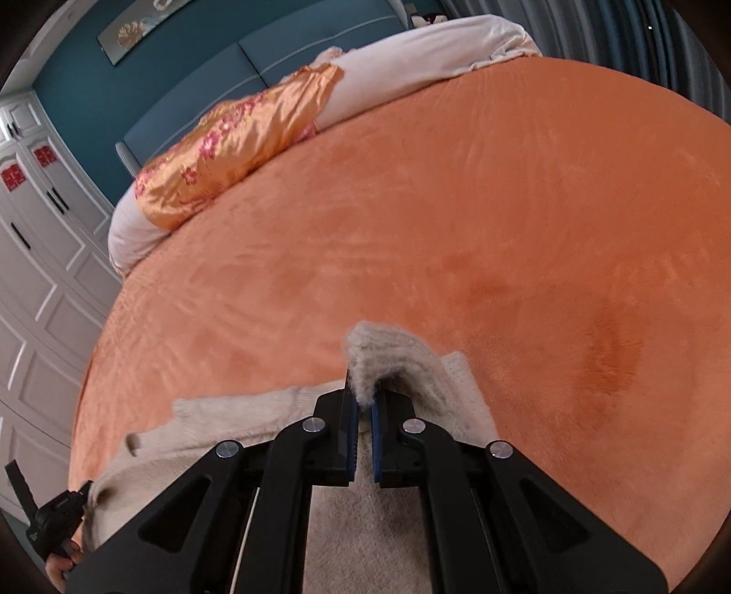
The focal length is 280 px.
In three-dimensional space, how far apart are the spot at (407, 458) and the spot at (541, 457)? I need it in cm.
about 7.7 cm
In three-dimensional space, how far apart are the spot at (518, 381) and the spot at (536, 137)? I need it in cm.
about 29.3 cm
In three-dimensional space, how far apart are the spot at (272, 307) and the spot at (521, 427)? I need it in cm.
about 21.7 cm
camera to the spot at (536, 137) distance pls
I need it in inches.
about 9.8 in
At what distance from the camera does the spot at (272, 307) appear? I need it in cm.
about 24.7 cm
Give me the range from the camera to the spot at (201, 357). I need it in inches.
about 10.0 in
